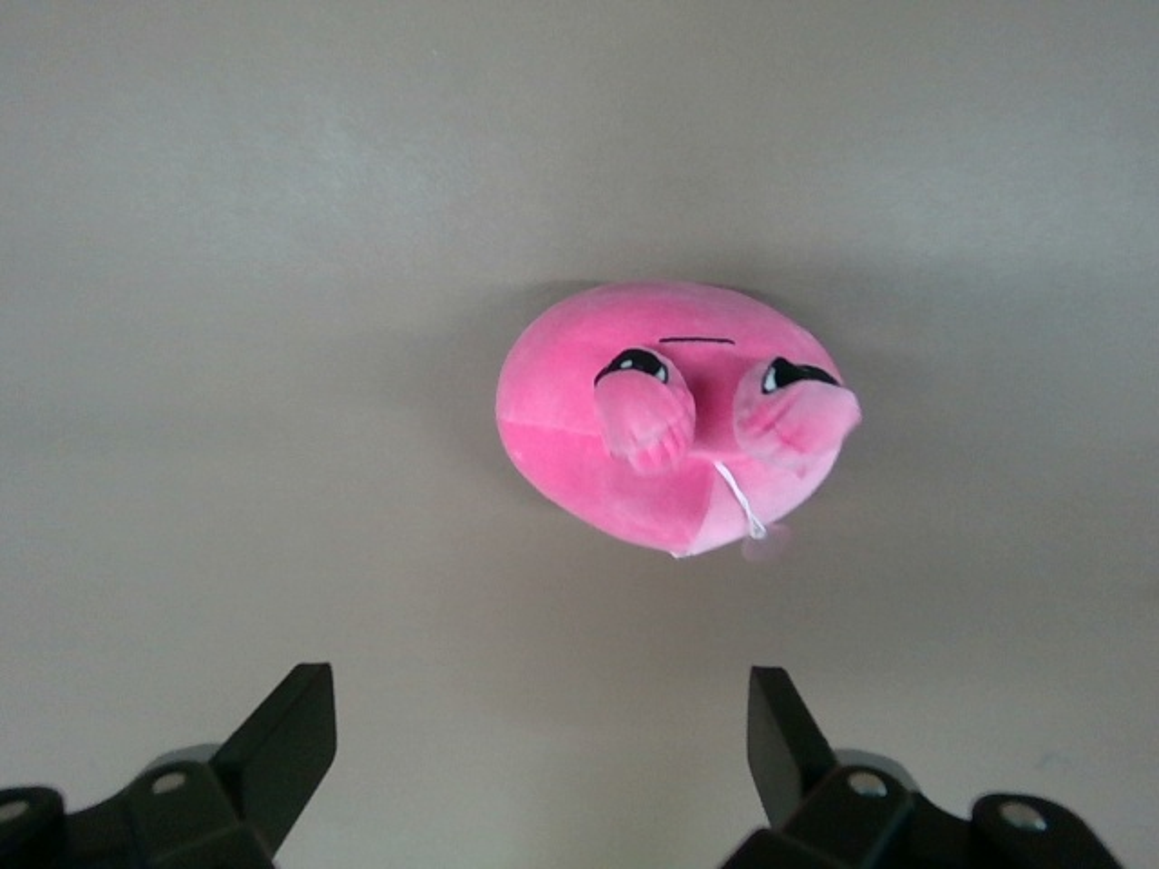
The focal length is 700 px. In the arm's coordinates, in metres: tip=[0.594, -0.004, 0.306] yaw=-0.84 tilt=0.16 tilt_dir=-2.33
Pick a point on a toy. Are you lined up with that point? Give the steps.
Toy: pixel (678, 415)
Going straight down, the gripper lands at: (559, 469)
Offset right in the picture ≈ 0.048 m
Offset up in the picture ≈ 0.044 m
Picture right, in the arm's axes = (cos(yaw), sin(yaw)) = (cos(-0.84), sin(-0.84)) = (0.667, -0.745)
Picture up, in the arm's axes = (-sin(yaw), cos(yaw)) = (0.745, 0.667)
Move = offset right × picture right + offset up × picture up = 0.048 × (0.667, -0.745) + 0.044 × (0.745, 0.667) = (0.065, -0.006) m
New position = tip + move = (0.594, -0.004) + (0.065, -0.006) = (0.659, -0.010) m
Distance to move = √(0.065² + (-0.006)²) = 0.065 m
Lined up (within 0.02 m)? 0.065 ≥ 0.02, so no
